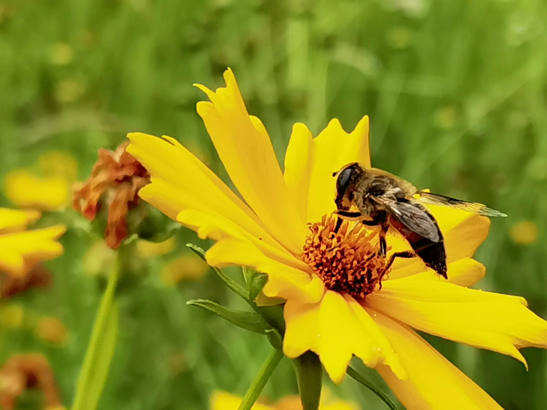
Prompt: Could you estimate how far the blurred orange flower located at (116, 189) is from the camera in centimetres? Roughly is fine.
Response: I'd say 11 cm.

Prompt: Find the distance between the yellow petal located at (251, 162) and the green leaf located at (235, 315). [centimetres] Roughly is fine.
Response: Looks like 2 cm.

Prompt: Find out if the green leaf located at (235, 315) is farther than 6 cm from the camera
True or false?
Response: True

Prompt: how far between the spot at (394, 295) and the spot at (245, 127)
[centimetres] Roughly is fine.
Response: They're about 2 cm apart.

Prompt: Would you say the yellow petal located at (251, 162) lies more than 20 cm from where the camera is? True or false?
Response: False

